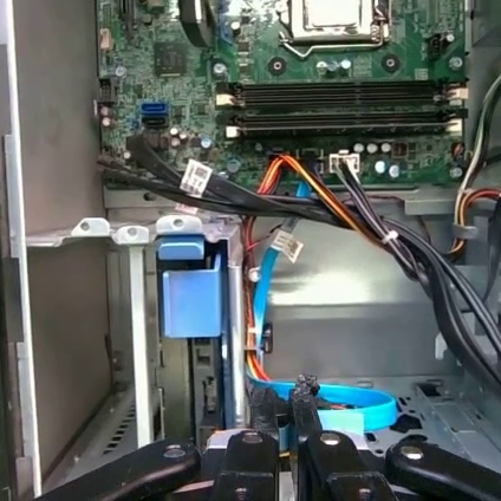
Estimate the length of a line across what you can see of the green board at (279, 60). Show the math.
Physical span: about 24.2 cm
Endpoints: (99, 60), (462, 60)
Span in pixels = 462 - 99 = 363 px
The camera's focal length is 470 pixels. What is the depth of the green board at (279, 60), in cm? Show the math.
Depth = focal length * physical span / span in pixels = 470 * 24.2 / 363 = 31.3 cm
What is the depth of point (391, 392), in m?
0.33
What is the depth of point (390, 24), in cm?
30.6
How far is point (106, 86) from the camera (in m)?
0.30
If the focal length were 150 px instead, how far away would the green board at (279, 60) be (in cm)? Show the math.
Depth = focal length * physical span / span in pixels = 150 * 24.2 / 363 = 10.0 cm
